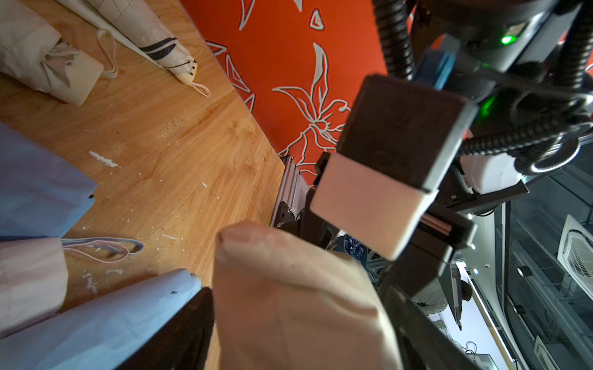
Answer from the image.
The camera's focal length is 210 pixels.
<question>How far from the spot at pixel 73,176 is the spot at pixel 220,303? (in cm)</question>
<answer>Approximately 20.9 cm.</answer>
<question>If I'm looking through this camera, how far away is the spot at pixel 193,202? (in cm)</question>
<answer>The camera is 33.6 cm from the spot at pixel 193,202.</answer>
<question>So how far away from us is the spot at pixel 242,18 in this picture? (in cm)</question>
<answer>Depth: 54.0 cm.</answer>
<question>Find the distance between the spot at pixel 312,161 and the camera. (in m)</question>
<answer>Approximately 0.764 m.</answer>
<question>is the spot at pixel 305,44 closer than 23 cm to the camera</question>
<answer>Nope</answer>
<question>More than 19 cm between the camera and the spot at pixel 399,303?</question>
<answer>Nope</answer>
